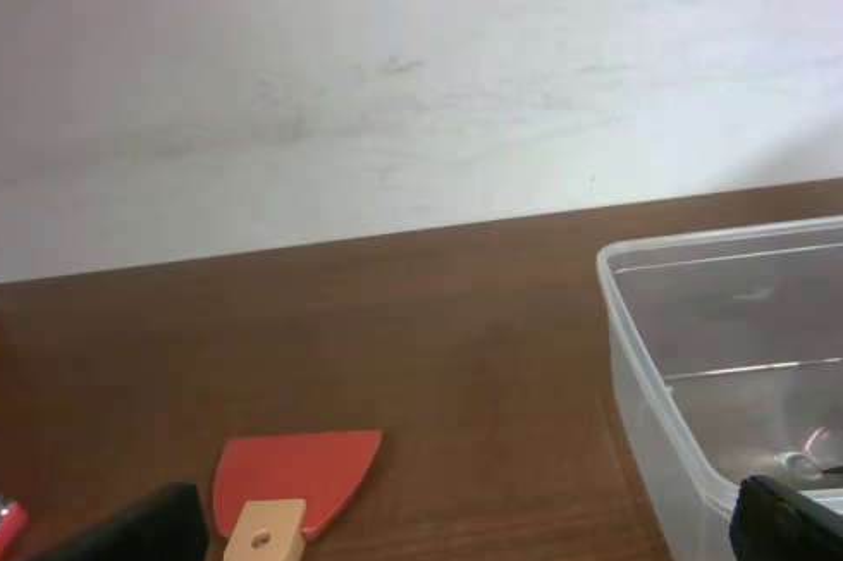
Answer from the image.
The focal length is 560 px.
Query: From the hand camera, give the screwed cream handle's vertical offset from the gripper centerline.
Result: 5.9 inches down
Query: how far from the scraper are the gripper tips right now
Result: ~9.7 inches
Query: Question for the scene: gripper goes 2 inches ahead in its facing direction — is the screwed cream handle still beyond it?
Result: Yes
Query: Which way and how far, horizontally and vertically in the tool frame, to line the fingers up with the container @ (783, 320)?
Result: 7.6 inches right and 3.4 inches down
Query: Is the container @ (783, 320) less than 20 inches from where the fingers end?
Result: Yes
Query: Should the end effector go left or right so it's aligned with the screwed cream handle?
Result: Left
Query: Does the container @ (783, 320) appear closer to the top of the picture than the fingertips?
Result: Yes
